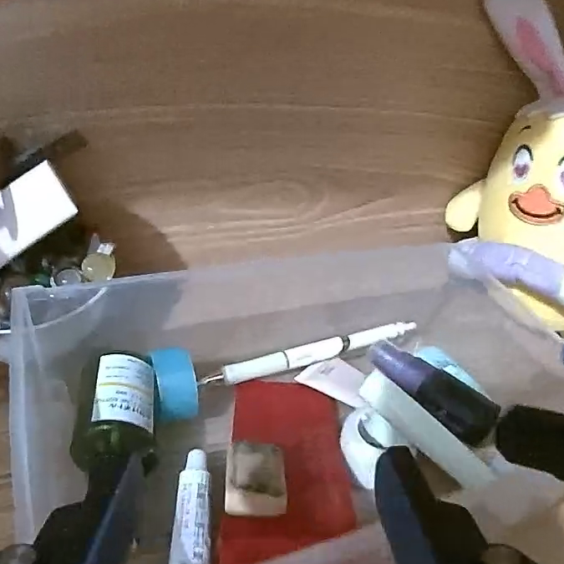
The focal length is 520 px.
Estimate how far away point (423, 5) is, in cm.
30.5
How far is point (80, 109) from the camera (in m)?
0.284
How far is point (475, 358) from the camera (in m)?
0.301
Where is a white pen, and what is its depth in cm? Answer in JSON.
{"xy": [327, 348], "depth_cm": 30.4}
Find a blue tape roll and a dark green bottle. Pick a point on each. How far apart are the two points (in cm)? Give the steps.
Blue tape roll: at (175, 374), depth ≈ 24.6 cm
Dark green bottle: at (114, 409), depth ≈ 21.4 cm
Offset across the image ≈ 2.5 cm
Depth offset = 24.6 - 21.4 = 3.2 cm
Distance = √(offset across the image² + depth offset²) = √(2.5² + 3.2²) = 4.1 cm
